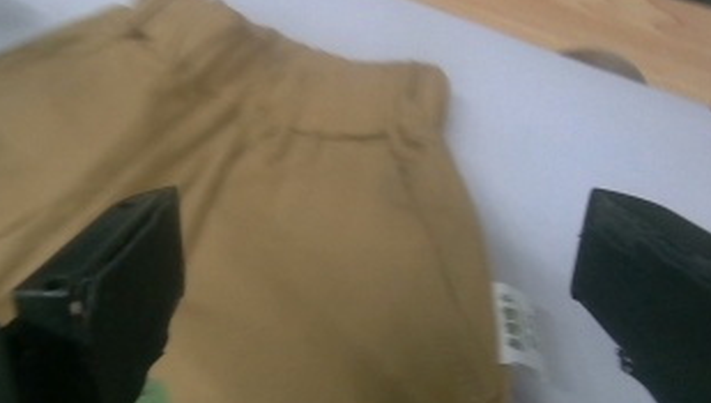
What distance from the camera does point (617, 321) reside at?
0.087 meters

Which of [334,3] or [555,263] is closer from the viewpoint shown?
[555,263]

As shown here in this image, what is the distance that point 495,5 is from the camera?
289mm

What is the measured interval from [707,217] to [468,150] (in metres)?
0.086

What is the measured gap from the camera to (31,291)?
0.192ft

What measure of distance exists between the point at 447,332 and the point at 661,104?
0.142m

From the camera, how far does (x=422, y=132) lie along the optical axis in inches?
7.25

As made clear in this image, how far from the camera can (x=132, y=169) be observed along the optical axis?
7.69 inches

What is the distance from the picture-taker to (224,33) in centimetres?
22.4

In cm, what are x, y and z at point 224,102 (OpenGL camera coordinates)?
(-5.7, 4.3, -21.2)

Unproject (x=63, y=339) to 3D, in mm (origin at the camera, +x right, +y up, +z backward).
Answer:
(-36, -17, -59)

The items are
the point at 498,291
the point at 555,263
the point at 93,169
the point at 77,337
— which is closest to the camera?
the point at 77,337

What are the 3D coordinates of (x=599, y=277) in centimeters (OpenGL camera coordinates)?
(4.3, -1.3, -9.0)

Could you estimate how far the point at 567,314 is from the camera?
0.166 meters

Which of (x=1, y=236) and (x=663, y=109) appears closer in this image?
(x=1, y=236)

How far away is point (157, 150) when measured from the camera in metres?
0.200

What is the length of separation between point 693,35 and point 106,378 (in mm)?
308

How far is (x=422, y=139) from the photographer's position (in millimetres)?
183

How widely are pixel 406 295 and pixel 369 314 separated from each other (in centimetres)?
1.3

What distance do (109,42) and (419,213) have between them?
18.5cm

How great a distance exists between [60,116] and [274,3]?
125mm

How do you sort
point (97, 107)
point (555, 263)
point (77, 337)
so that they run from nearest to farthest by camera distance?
point (77, 337)
point (555, 263)
point (97, 107)

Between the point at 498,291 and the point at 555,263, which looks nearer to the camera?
the point at 498,291
